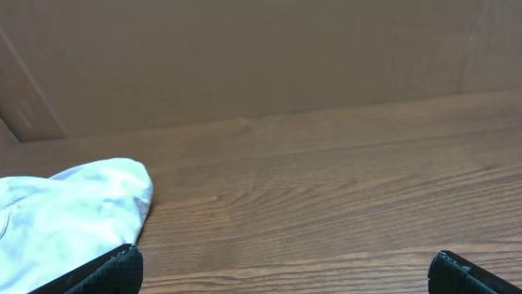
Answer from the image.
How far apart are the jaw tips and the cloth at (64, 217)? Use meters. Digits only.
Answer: 0.316
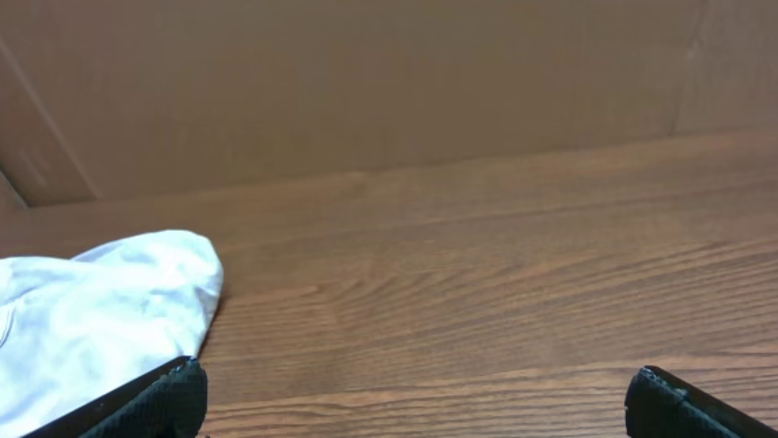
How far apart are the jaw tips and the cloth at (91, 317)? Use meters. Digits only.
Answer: 0.317
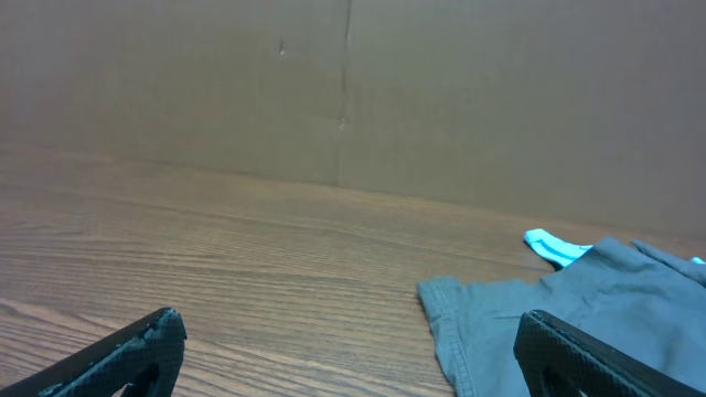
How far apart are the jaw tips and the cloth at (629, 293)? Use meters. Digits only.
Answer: 0.400
